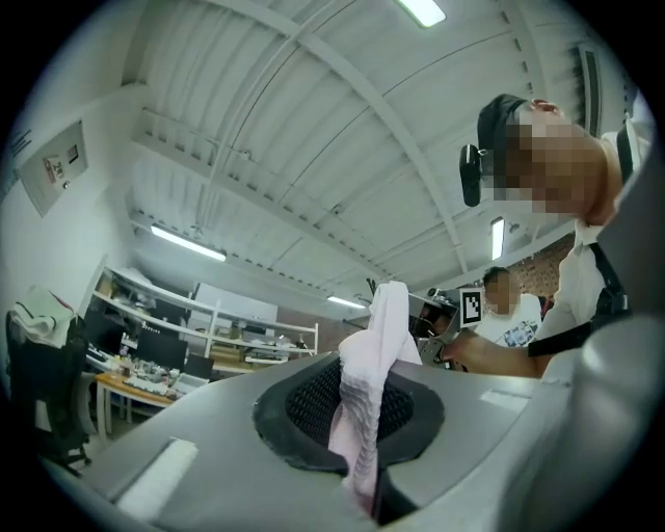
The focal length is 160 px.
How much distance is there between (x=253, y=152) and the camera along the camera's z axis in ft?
3.966

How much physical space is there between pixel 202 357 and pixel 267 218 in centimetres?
188.2

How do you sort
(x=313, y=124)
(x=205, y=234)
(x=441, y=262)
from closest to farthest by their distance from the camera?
(x=313, y=124) → (x=205, y=234) → (x=441, y=262)

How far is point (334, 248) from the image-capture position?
7.366 feet

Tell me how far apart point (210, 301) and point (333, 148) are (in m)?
3.610

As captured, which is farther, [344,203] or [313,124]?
[344,203]

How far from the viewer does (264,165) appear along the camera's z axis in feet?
4.396

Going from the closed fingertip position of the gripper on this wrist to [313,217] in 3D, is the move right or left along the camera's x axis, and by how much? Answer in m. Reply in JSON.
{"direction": "left", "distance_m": 0.304}

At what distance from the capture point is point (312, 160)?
133.1 cm

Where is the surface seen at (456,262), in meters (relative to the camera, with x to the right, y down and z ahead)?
(2.539, -0.113, 2.849)

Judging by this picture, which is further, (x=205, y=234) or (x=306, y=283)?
(x=306, y=283)

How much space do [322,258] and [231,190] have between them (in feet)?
5.623

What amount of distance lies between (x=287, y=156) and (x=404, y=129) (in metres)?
1.061

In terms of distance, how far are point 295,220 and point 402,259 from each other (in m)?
1.969

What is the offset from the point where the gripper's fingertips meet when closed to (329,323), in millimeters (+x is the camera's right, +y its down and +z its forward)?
(-231, 1886, 5141)

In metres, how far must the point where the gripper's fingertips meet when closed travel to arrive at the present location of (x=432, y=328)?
0.201

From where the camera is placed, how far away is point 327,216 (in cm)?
194.4

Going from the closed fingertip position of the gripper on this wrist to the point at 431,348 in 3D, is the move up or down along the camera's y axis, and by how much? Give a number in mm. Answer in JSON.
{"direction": "down", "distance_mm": 82}

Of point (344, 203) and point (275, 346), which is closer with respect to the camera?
point (344, 203)

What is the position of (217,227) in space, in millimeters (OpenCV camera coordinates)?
(-1774, -610, 1987)

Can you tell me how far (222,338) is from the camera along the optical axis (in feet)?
6.265

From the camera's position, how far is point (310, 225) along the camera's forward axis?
6.651 ft

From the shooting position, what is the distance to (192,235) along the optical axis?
2085 mm

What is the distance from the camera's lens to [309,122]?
3.386 ft

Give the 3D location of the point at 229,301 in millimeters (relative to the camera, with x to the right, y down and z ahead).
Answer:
(-2410, 770, 3095)

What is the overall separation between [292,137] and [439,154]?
1.417 metres

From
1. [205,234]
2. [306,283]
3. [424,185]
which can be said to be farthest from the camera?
[306,283]
